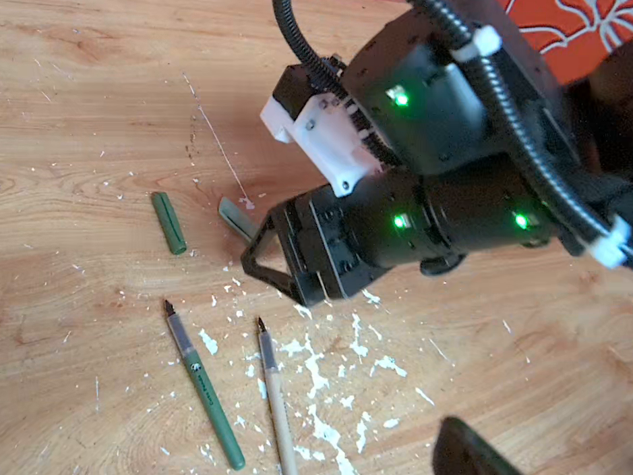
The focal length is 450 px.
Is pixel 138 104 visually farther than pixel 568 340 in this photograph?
No

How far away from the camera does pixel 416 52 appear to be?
0.672 ft

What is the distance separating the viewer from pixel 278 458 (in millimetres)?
359

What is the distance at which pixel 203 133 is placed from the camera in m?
0.467

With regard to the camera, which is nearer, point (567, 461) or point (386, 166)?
point (386, 166)

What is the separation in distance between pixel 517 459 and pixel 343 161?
12.47 inches

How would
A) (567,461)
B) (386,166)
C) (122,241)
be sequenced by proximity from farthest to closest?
(567,461)
(122,241)
(386,166)

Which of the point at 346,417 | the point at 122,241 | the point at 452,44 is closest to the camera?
the point at 452,44

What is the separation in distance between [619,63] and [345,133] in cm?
13.2

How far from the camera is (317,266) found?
0.997ft

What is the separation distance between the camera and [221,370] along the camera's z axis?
363 mm

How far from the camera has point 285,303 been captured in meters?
0.423

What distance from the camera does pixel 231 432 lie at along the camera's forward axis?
1.111 feet

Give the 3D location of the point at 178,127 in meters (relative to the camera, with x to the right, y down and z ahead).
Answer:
(-0.145, -0.109, 0.453)

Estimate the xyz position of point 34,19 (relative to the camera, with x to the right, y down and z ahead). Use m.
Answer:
(-0.303, -0.221, 0.417)

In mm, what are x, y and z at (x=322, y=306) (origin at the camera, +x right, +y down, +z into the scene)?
(1, 58, 443)

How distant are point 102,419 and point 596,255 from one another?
0.292 metres

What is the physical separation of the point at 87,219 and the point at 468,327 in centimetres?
39.1

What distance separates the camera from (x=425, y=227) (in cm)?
27.7

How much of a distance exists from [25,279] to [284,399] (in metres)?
0.222

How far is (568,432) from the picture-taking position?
0.525m

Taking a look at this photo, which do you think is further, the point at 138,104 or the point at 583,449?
the point at 583,449

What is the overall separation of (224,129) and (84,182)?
0.562ft
